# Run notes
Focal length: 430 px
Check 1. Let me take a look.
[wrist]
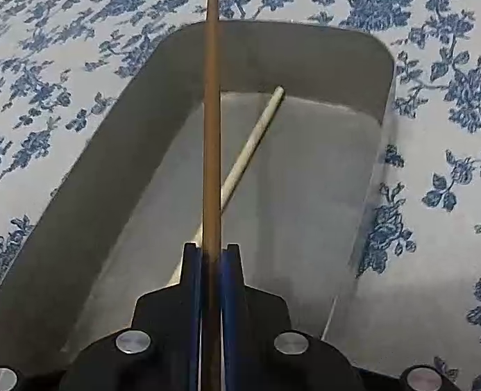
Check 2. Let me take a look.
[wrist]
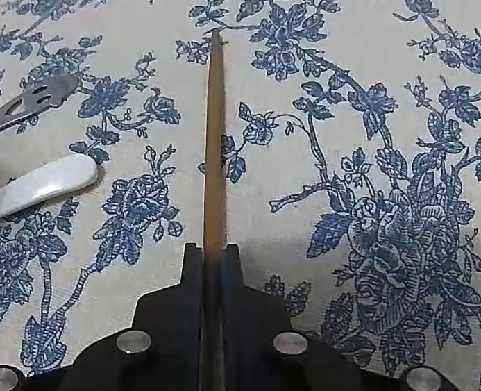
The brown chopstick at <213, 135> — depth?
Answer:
15.8 cm
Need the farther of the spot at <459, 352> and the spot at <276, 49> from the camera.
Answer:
the spot at <276, 49>
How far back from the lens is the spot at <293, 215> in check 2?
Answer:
14.4 cm
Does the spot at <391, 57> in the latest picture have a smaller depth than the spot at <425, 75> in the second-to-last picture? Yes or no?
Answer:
yes
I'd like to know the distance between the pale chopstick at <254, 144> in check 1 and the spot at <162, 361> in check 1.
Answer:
16.4 cm
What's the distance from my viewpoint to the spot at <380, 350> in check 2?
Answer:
12.2 cm
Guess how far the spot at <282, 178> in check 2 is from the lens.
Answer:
15.1 cm
